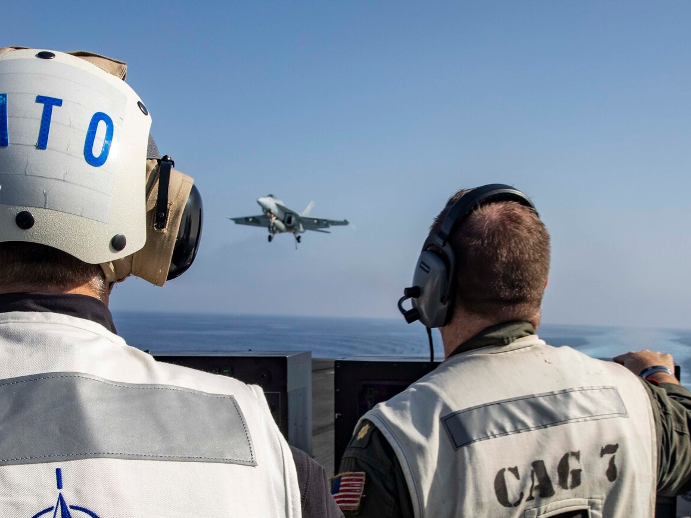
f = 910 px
Question: Checking: how far is the headset ear cup at 432,289 from my camera right now? A rough figure will do. Tell me briefly.
Answer: The z-distance from the camera to the headset ear cup at 432,289 is 40 inches.

Question: depth of the white cranial helmet at 39,172
A rough figure will do. Tell me briefly.
Answer: The depth of the white cranial helmet at 39,172 is 29 inches.

